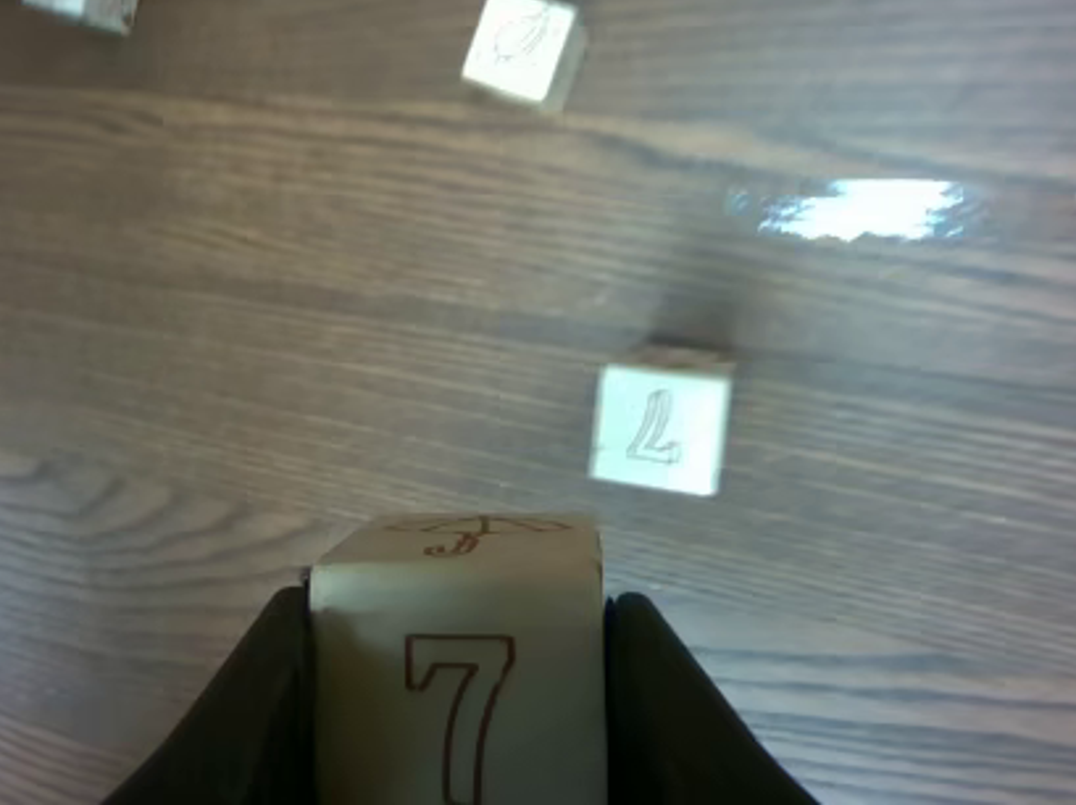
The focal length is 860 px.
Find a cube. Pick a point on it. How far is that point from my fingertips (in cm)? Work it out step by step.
Where the fingertips would meet: pixel (490, 642), depth ≈ 9.5 cm
Cube: pixel (527, 53), depth ≈ 27.6 cm
Forward = object depth − fingertip depth = 27.6 − 9.5 = 18.1 cm
Right of the fingertips ≈ 1.2 cm
Down from the fingertips ≈ -12.4 cm
Distance = √(forward² + right² + down²) = √(18.1² + 1.2² + (-12.4)²) = 22.0 cm
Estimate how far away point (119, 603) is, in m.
0.365
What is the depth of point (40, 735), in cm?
37.9
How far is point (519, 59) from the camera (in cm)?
27.7
